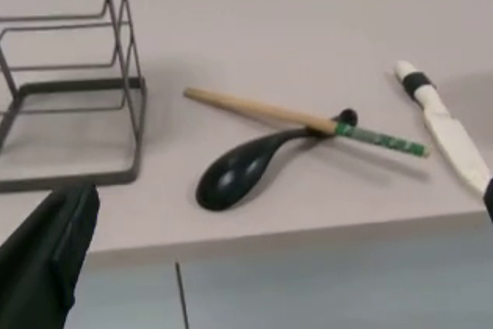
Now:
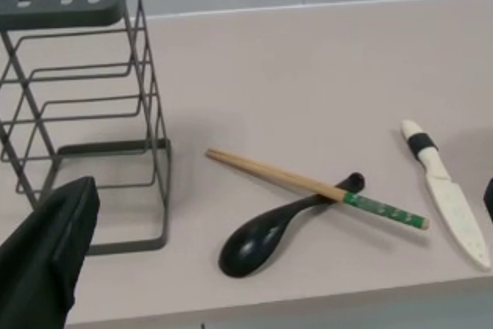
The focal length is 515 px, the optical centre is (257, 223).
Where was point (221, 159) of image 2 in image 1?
[201, 97]
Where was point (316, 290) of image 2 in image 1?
[305, 223]
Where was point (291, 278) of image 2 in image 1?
[276, 211]
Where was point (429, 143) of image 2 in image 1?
[426, 81]
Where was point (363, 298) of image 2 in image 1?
[358, 232]
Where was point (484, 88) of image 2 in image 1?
[481, 35]
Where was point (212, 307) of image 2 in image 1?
[187, 241]
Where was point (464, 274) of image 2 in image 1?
[467, 208]
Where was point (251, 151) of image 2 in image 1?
[233, 90]
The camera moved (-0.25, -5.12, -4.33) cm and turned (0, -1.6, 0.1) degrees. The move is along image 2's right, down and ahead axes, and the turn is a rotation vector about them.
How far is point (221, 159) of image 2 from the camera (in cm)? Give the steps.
Match in image 1: (201, 97)
Lens distortion: small
Corrected for the turn = (201, 97) rotated by (0, 1.6, -0.1) degrees = (215, 97)
Disparity in y = 97 - 159 = -62 px
Pixels from centre = 97 - 223 = -126 px
Depth = (focal length * move down - pixels from centre * move ahead) / disparity = (515 * (-5.12) - (-126) * (-4.33)) / (-62) = (-2636.8 - 545.58) / (-62) = -3182.38 / (-62) = 51.3 cm
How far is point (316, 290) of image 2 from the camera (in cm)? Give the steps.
Match in image 1: (305, 223)
Lens distortion: small
Corrected for the turn = (305, 223) rotated by (0, 1.6, -0.1) degrees = (320, 223)
Disparity in y = 223 - 290 = -67 px
Pixels from centre = 223 - 223 = 0 px
Depth = (focal length * move down - pixels from centre * move ahead) / disparity = (515 * (-5.12) - 0 * (-4.33)) / (-67) = (-2636.8 - 0) / (-67) = -2636.8 / (-67) = 39.4 cm
